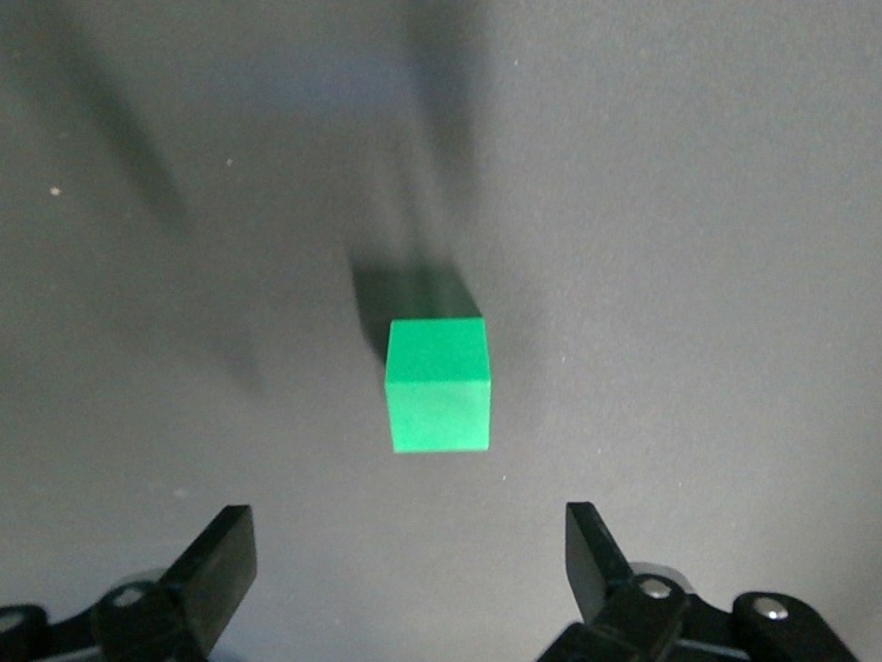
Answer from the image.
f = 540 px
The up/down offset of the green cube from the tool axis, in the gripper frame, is 0.053 m up.
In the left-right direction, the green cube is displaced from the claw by 0.007 m right.
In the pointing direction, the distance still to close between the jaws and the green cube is 0.024 m.
